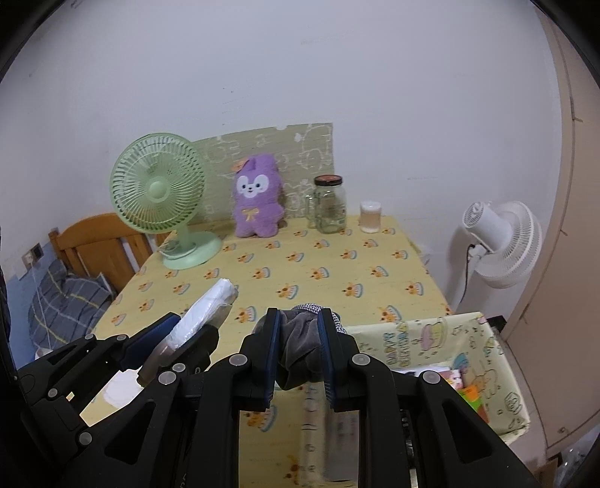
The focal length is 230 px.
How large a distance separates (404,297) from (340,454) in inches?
10.86

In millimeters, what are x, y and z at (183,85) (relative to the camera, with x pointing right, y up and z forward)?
(-329, 497, 469)

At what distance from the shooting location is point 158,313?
1.253 feet

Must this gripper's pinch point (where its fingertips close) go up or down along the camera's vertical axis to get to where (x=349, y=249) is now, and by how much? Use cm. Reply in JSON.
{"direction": "up", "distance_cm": 5.3}

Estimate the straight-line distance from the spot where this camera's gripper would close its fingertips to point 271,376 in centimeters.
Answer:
5.5

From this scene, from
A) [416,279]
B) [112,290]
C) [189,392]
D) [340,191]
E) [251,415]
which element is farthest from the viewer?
[112,290]

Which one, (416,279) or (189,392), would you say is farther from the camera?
(416,279)

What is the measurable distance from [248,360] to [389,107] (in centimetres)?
66.8

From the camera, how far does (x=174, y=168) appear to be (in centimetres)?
38.0

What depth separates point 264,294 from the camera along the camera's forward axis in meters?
0.410

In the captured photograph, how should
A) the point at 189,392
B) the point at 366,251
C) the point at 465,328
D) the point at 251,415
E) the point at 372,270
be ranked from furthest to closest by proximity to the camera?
the point at 366,251 → the point at 372,270 → the point at 251,415 → the point at 465,328 → the point at 189,392

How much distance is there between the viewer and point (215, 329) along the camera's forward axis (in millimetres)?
133

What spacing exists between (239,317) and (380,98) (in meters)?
0.627

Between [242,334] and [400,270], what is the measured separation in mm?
317

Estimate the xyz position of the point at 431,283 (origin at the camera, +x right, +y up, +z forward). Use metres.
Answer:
(0.251, -0.050, 0.383)

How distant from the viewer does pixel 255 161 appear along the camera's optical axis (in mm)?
579

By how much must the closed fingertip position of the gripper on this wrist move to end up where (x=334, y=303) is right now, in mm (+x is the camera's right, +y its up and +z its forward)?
(59, -40, 244)

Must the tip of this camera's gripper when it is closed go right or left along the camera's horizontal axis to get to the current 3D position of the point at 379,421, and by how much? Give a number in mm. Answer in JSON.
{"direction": "right", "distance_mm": 21}

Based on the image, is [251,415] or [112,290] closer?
[251,415]

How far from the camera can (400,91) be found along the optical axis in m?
0.466

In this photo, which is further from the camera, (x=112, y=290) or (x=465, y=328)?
(x=112, y=290)

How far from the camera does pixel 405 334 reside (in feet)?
0.669

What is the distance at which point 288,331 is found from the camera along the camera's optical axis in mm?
114

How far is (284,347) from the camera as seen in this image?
0.356 ft

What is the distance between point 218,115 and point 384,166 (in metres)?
0.491

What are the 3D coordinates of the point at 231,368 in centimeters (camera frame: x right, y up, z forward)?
(-2.3, -3.9, 7.3)

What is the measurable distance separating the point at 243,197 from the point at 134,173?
0.285 m
